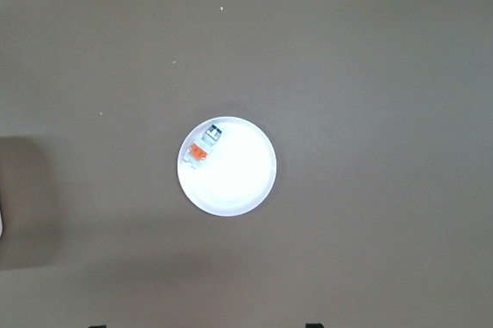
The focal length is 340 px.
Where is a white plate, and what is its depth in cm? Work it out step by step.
Location: (233, 181)
Edge pixels: (227, 117), (227, 215)
Apparent size = 215 − 117 = 98 px
Actual size ≈ 18.4 cm
Depth = focal length × actual size ÷ apparent size = 340 × 18.4 ÷ 98 = 63.8 cm
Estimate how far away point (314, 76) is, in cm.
62.0
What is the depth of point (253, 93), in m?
0.624
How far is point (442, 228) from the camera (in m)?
0.654
